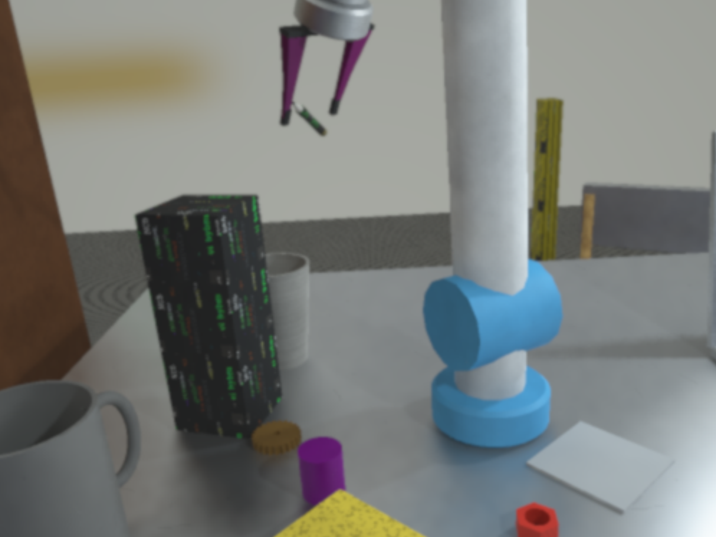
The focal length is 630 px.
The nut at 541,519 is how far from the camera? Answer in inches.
16.7
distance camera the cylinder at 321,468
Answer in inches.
17.7
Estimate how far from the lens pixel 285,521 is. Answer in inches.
17.6
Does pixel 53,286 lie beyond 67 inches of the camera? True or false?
False
